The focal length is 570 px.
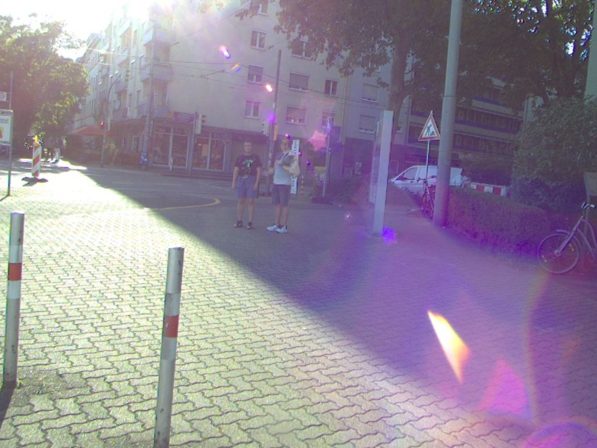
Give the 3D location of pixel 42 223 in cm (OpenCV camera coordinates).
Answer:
(-416, -3, 949)

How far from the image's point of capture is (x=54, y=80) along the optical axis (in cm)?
4199

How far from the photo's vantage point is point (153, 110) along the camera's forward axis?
41.0 metres

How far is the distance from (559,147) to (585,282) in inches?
96.2

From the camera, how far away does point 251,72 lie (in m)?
45.9

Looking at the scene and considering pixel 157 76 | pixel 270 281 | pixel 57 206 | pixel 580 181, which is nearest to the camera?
pixel 270 281

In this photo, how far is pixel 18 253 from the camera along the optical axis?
7.09 metres

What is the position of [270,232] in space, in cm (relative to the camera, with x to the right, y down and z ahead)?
(-51, 14, 1063)

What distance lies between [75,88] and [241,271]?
38.3 meters

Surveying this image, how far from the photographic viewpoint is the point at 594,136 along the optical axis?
30.0 ft

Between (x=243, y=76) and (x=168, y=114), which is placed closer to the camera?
(x=168, y=114)

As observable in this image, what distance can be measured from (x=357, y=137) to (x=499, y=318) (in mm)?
46213

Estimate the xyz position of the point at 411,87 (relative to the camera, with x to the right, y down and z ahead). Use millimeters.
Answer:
(4770, -5502, 23366)

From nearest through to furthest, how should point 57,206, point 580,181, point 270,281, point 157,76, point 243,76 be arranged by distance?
point 270,281
point 580,181
point 57,206
point 157,76
point 243,76

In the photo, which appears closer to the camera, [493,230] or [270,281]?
[270,281]

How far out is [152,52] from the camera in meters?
39.8

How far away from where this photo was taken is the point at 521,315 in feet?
19.5

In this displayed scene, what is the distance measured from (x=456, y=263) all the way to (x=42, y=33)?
134ft

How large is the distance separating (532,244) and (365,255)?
2604mm

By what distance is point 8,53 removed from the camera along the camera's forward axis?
140ft

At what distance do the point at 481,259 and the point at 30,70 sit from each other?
50.2 metres

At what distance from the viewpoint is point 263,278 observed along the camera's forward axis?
6.73m

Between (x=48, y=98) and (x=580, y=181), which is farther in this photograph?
(x=48, y=98)
